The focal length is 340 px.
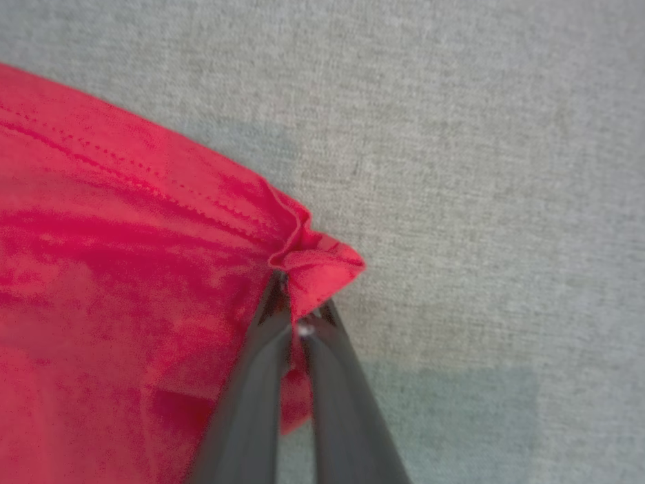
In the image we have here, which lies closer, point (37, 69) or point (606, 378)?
point (37, 69)

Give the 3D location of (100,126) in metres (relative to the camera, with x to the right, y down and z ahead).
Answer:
(-0.063, -0.033, 0.088)

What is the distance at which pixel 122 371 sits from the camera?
0.092 m

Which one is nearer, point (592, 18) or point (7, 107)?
point (7, 107)

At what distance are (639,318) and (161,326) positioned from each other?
0.480 feet

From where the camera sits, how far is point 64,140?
0.283 feet

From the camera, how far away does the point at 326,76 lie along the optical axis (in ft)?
0.323

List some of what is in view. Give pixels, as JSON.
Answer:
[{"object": "garment", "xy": [318, 263]}]

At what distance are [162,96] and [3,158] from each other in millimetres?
49

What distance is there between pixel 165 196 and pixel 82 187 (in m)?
0.024

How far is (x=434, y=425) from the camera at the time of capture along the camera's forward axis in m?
0.106

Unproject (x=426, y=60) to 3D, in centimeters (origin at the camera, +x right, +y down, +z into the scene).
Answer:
(3.0, -5.3, 10.2)

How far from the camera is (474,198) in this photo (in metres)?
0.106

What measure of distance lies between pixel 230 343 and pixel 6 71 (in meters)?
0.102

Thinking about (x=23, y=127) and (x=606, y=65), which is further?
(x=606, y=65)

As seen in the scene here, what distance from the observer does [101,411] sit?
0.089 metres

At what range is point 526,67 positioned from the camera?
0.105 metres

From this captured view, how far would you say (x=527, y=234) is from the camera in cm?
10.8
